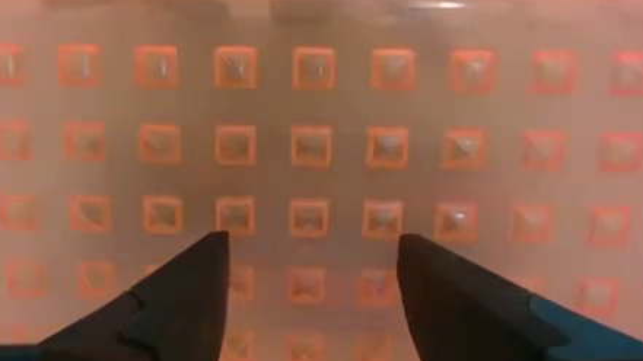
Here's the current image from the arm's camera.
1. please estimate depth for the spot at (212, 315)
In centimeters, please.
That's 8.4 cm.
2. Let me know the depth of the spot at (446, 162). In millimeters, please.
Depth: 111 mm.
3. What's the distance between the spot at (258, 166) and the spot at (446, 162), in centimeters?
It comes to 4.3 cm.
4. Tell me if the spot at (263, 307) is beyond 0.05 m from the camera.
Yes
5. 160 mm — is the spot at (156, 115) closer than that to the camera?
Yes
